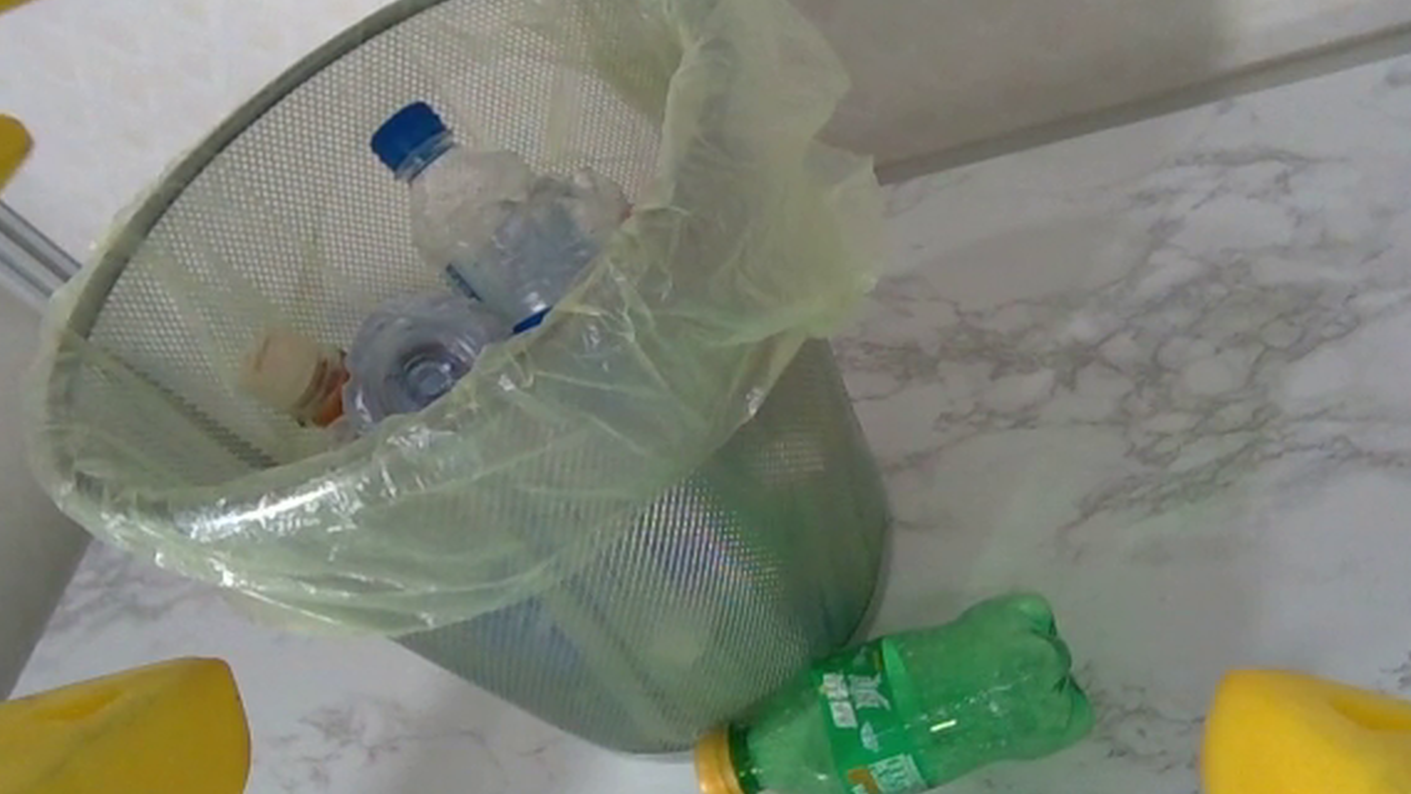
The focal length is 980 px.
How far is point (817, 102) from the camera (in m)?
0.292
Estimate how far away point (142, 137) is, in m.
0.718
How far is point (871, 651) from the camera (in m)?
0.396
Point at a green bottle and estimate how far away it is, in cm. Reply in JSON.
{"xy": [898, 715], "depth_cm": 37.4}
